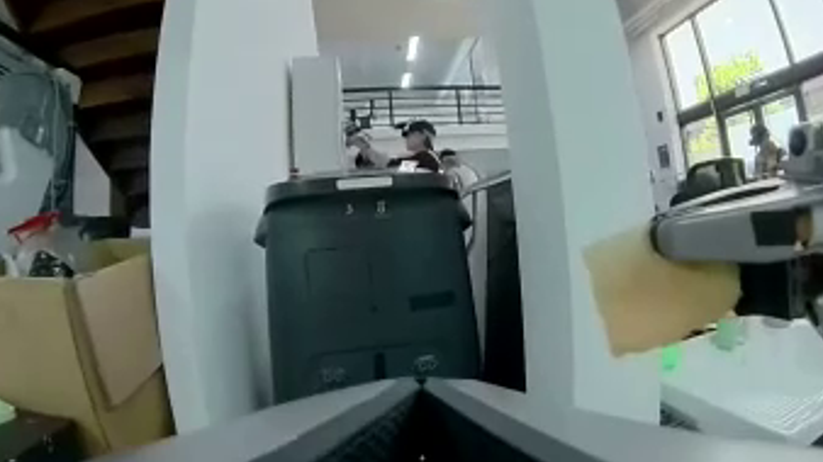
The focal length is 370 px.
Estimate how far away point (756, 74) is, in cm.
470.6
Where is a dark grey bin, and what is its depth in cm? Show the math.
Pixel: (368, 283)
Endpoints: (267, 291), (468, 268)
Size in pixels = √((468 - 267)² + (291 - 268)²) = 202 px
True size ≈ 52.8 cm
Distance from the camera = focal length × true size / size in pixels = 370 × 52.8 / 202 = 96.7 cm
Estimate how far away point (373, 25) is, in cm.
585.5
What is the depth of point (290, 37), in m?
2.16
